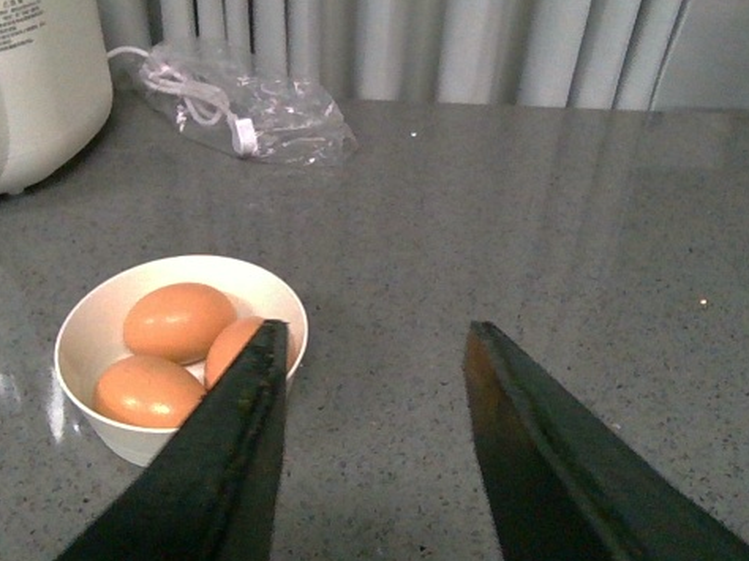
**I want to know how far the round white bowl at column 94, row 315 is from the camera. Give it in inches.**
roughly 12.5 inches

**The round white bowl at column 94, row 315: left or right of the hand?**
left

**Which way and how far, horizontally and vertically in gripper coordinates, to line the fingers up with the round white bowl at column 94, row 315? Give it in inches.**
4.7 inches left / 5.6 inches down

